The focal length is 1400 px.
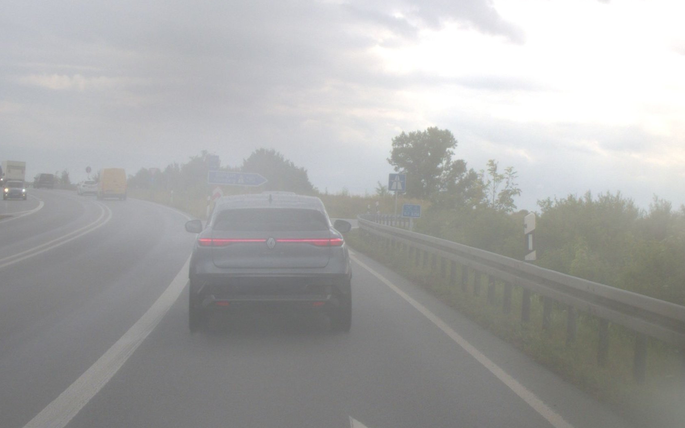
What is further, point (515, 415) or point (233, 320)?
point (233, 320)

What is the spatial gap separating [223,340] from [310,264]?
45.3 inches

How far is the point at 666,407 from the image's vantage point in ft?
33.2

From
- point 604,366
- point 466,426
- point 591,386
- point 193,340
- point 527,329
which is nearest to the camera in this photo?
point 466,426

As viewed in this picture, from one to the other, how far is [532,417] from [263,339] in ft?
15.8

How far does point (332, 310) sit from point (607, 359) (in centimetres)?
273

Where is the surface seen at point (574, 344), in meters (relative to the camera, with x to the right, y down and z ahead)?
(2.38, 1.34, 14.41)

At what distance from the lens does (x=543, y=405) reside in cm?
1011

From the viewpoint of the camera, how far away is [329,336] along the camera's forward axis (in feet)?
45.7

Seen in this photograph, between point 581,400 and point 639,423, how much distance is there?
841 millimetres

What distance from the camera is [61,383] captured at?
11.1 metres

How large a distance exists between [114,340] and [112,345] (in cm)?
9

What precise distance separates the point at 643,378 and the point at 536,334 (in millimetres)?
3077

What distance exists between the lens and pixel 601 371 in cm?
1244

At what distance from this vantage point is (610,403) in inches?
413

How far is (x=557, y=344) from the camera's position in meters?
13.5

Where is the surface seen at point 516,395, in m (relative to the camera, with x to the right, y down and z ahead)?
(1.34, 1.38, 10.75)

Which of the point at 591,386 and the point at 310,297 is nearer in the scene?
the point at 591,386

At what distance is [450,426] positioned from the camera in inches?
368

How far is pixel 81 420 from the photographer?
9.22m

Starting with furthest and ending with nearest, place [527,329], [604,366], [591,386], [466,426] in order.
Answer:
[527,329], [604,366], [591,386], [466,426]

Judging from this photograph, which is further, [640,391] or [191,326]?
[191,326]

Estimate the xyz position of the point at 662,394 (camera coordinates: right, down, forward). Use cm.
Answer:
(250, 140, 1094)
